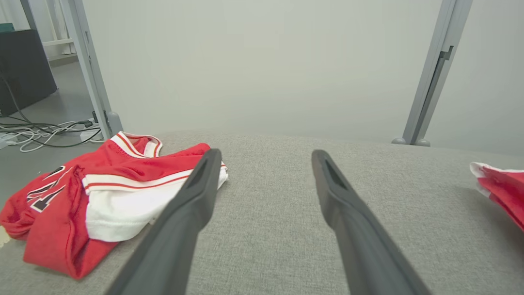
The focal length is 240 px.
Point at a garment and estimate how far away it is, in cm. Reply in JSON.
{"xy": [72, 194], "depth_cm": 21.5}
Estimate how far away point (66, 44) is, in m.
2.593
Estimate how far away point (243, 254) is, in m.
0.213
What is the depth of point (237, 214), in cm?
25.5
